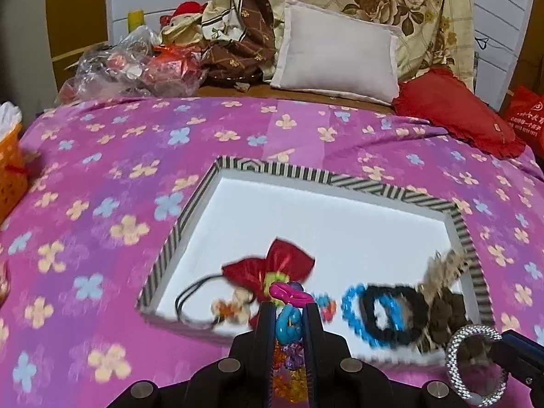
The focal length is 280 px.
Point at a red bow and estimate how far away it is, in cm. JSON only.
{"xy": [286, 262], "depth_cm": 25.9}
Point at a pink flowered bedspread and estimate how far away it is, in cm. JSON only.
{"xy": [66, 343], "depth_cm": 20.0}
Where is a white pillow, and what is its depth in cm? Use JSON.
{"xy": [332, 53], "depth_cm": 72.0}
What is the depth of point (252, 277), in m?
0.247
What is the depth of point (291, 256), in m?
0.264
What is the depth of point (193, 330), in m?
0.207
